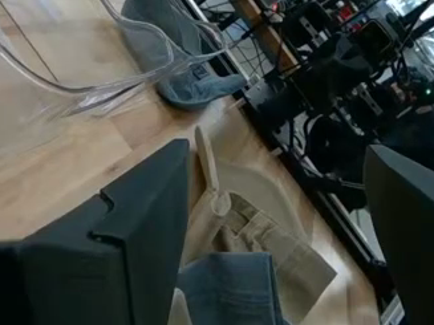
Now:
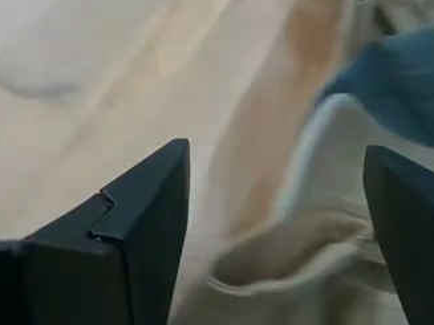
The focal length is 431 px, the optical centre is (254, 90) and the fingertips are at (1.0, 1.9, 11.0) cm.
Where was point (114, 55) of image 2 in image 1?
out of view
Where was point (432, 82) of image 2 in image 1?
[252, 304]
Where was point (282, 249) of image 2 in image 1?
out of view
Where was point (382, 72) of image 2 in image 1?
[215, 281]
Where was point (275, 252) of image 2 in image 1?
out of view
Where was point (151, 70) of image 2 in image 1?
[9, 204]
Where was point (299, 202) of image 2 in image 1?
out of view
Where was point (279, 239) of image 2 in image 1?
out of view
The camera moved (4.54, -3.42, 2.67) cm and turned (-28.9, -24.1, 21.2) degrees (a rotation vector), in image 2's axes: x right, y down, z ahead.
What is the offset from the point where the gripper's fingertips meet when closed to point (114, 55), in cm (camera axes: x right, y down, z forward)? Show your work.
Match in image 1: out of view, so can't triangulate
Depth ≈ 26.9 cm
Right of the camera = (x − centre x) × depth / focal length = (114 − 254) × 26.9 / 431 = -8.7 cm
Down from the camera = (y − centre y) × depth / focal length = (55 − 90) × 26.9 / 431 = -2.2 cm
Offset = (right, down, depth) − fingertips = (-8.7, -2.2, 26.9) − (1.0, 1.9, 11.0) = (-9.7, -4.1, 15.9) cm
Between the fingers? no
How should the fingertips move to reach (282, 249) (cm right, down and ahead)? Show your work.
Match in image 1: out of view, so can't triangulate
Depth ≈ 22.3 cm
Right of the camera = (x − centre x) × depth / focal length = (282 − 254) × 22.3 / 431 = 1.4 cm
Down from the camera = (y − centre y) × depth / focal length = (249 − 90) × 22.3 / 431 = 8.2 cm
Offset = (right, down, depth) − fingertips = (1.4, 8.2, 22.3) − (1.0, 1.9, 11.0) = (0.4, 6.3, 11.3) cm
Between the fingers? no
